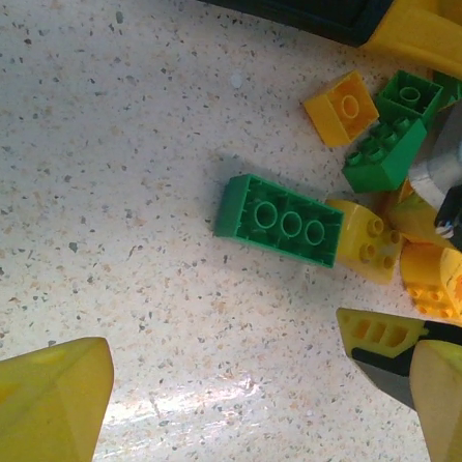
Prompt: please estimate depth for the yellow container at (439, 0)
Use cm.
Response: About 30.4 cm

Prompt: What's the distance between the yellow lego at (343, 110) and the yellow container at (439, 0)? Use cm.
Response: About 15.9 cm

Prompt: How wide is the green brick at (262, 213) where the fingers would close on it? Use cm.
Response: About 3.1 cm

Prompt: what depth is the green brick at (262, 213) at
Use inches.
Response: About 7.9 in

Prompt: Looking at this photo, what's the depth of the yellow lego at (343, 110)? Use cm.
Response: About 22.7 cm

